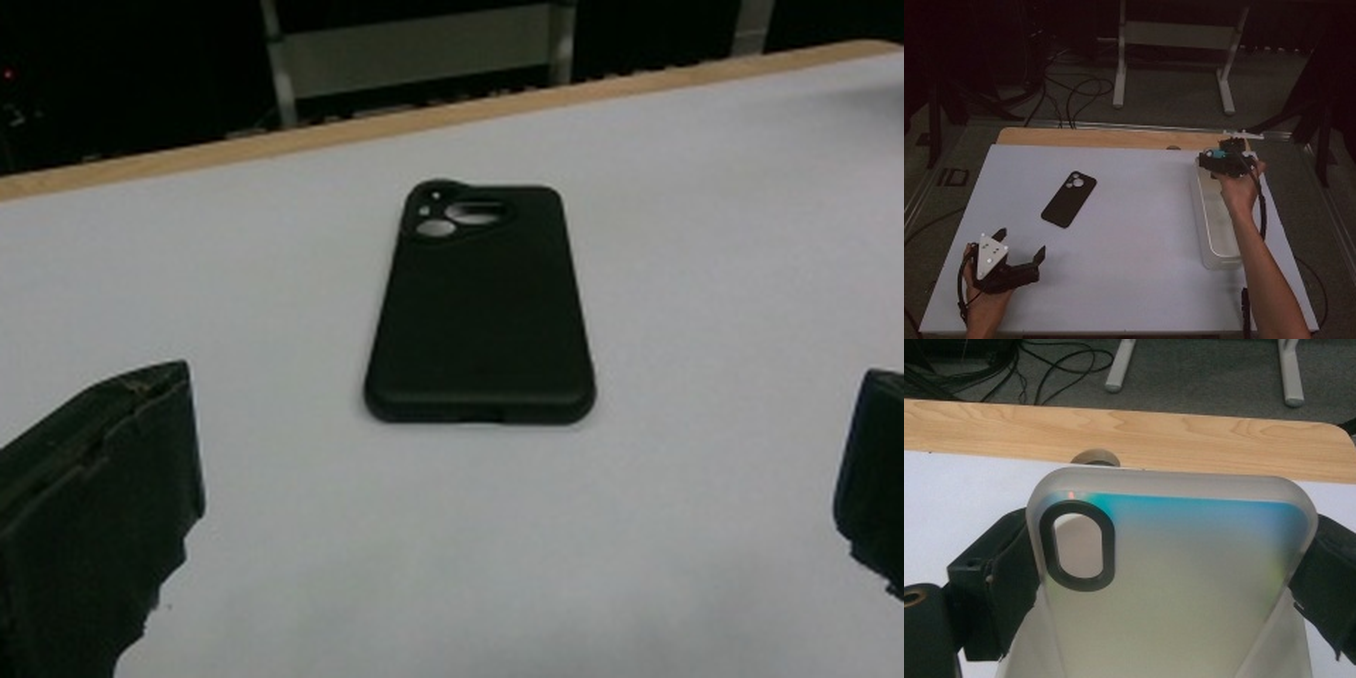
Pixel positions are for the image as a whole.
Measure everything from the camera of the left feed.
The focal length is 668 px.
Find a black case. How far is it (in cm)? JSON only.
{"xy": [476, 308], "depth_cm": 25.5}
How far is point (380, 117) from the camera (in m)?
0.501
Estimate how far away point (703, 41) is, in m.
2.441
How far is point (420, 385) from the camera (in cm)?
22.2
